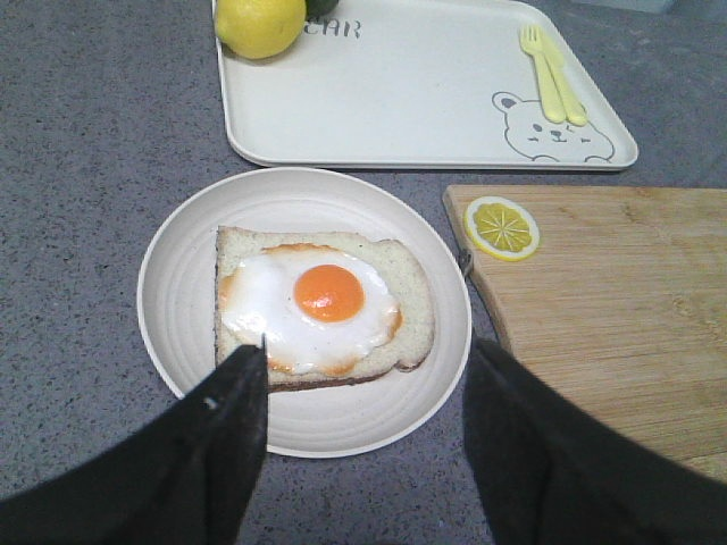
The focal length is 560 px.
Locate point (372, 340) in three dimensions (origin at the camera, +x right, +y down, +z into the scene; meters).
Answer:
(0.004, 0.055, 0.327)

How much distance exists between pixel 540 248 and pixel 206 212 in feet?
0.788

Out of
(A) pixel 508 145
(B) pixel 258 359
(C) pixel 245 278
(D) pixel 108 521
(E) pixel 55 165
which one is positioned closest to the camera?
(D) pixel 108 521

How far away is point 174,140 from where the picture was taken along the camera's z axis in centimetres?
41.4

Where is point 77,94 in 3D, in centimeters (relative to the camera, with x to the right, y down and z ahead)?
(-21.4, -11.4, 41.9)

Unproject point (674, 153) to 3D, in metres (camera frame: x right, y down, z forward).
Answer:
(0.309, -0.093, 0.561)

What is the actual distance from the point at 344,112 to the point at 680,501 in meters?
0.441

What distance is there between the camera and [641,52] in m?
0.679

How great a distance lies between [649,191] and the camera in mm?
486

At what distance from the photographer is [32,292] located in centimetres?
31.8

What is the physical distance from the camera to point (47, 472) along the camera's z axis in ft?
0.873

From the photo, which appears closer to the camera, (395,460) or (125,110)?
(395,460)

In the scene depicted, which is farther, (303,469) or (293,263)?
(293,263)

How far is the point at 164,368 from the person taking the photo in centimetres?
28.2

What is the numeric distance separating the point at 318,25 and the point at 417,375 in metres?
0.369

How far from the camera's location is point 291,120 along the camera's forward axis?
455 mm

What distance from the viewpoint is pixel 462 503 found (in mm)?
305

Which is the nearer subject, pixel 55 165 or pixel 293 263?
pixel 293 263

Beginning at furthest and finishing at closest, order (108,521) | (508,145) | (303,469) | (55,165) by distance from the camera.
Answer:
1. (508,145)
2. (55,165)
3. (303,469)
4. (108,521)

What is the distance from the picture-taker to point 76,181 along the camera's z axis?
0.371 metres

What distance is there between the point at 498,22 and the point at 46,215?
1.665 ft

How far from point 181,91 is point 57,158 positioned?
11.2 cm

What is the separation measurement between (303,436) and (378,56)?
0.378m
